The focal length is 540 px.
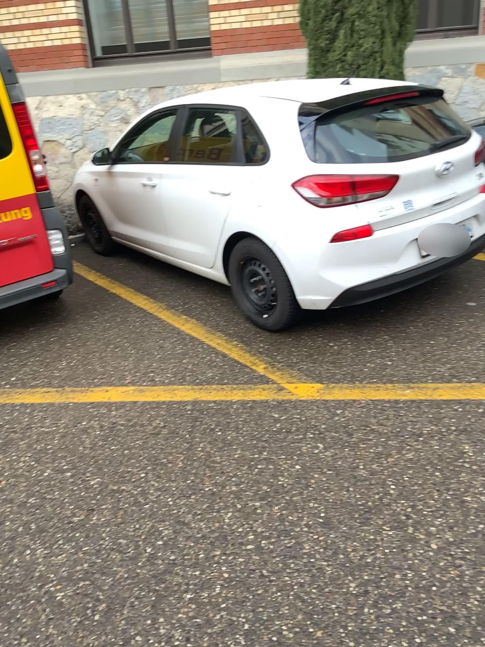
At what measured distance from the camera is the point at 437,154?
3127 millimetres

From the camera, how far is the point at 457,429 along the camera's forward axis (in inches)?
93.5

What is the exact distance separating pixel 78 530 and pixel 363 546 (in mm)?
1069

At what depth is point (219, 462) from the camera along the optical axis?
7.72 ft

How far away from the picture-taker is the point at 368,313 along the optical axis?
3.56 m

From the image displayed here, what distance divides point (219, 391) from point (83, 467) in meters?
0.81

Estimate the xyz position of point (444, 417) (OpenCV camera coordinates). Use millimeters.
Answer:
(938, 464, 2477)

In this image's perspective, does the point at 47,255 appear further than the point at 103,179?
No

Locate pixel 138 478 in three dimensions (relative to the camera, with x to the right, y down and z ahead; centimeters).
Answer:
(-44, 69, 231)

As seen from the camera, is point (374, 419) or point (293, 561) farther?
point (374, 419)

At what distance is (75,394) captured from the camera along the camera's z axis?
298 centimetres

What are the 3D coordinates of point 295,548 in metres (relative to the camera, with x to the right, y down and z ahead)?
(0.19, 0.82, 1.89)

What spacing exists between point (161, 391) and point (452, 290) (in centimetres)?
216

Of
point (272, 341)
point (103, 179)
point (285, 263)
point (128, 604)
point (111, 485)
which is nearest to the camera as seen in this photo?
point (128, 604)

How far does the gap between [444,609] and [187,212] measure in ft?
9.41

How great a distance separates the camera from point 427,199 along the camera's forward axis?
3105mm

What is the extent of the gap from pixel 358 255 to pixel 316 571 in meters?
1.72

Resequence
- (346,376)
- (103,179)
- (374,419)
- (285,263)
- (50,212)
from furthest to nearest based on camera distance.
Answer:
(103,179) → (50,212) → (285,263) → (346,376) → (374,419)

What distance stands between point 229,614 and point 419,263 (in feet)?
7.16

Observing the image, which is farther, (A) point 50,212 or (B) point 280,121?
(A) point 50,212

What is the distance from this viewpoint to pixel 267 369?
305 cm

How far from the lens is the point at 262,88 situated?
11.1ft

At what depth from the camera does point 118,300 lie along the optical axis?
4.25 meters
